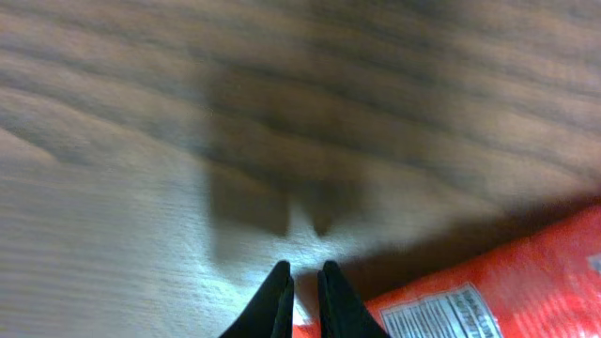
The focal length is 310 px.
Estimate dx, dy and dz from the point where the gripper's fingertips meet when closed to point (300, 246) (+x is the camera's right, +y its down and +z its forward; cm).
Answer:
(0.0, -0.6, 1.6)

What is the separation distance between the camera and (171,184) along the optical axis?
0.106 meters

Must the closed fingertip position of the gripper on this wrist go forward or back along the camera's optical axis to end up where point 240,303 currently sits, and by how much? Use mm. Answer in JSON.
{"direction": "forward", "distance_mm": 20}

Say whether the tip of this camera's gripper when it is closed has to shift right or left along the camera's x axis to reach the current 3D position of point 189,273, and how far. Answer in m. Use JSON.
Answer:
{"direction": "left", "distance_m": 0.041}

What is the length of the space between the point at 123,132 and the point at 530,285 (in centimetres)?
14.9

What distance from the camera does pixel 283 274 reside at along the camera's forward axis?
82 millimetres

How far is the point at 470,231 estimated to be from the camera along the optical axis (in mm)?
112

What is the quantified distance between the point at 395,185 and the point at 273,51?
62 millimetres

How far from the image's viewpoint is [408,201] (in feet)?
0.358

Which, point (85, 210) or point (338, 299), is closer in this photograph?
point (338, 299)

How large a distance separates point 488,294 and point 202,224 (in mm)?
103

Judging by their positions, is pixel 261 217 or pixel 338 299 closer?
pixel 338 299

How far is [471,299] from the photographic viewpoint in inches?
4.10

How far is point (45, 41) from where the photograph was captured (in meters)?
0.096

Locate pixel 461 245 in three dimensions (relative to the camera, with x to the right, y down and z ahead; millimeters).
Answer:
(59, 28, 113)

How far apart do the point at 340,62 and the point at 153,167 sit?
2.86 inches

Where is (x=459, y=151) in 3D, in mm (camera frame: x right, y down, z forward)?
(55, -6, 106)

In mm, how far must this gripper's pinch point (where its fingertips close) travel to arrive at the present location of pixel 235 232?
30

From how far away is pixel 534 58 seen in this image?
0.331 feet

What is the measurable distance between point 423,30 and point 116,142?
0.109 metres

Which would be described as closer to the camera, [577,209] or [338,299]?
[338,299]

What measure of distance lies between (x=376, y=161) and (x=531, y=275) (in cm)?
6.8

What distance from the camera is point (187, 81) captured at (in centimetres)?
10.0

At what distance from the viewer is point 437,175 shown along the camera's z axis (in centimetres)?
10.7

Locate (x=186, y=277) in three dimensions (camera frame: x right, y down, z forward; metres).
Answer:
(-0.043, 0.040, 0.113)
